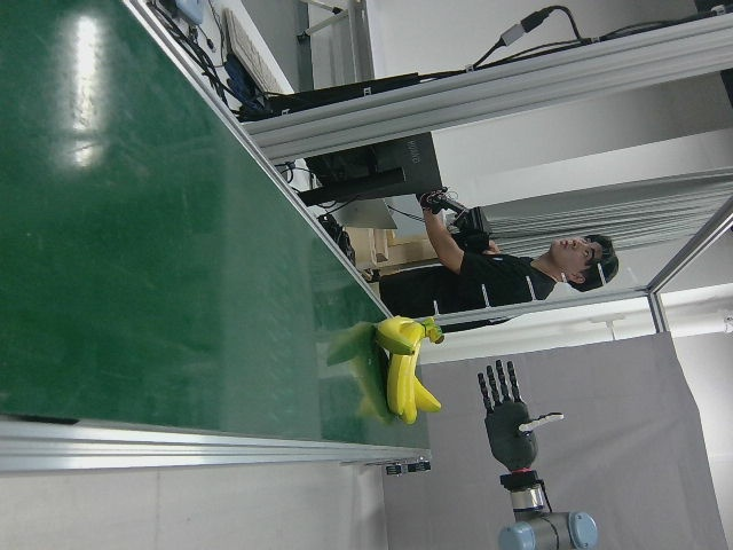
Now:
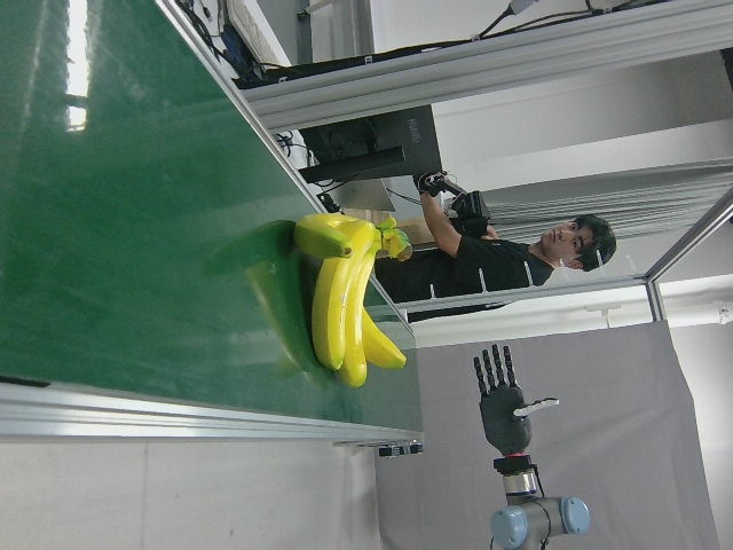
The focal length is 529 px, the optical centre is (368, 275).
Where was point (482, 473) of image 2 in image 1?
[489, 490]
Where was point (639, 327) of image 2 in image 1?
[643, 338]
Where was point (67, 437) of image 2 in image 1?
[89, 469]
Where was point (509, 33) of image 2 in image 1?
[502, 63]
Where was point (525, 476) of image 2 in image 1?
[532, 491]
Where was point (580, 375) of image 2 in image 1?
[585, 388]
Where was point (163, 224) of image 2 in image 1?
[176, 261]
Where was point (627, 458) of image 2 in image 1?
[635, 472]
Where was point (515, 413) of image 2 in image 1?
[521, 428]
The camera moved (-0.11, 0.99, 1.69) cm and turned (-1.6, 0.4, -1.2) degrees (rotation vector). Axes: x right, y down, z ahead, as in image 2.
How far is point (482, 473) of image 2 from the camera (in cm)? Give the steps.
Match in image 1: (489, 490)
Lens distortion: small
Corrected for the turn = (489, 490) rotated by (1.6, -0.4, 1.2) degrees = (480, 475)
Shift in x = 480 - 482 = -2 px, too small to triangulate
Estimated depth ~ 160.4 cm
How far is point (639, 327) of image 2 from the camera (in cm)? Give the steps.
Match in image 1: (643, 338)
Lens distortion: small
Corrected for the turn = (643, 338) rotated by (1.6, -0.4, 1.2) degrees = (636, 329)
Shift in x = 636 - 639 = -3 px, too small to triangulate
Estimated depth ~ 158.1 cm
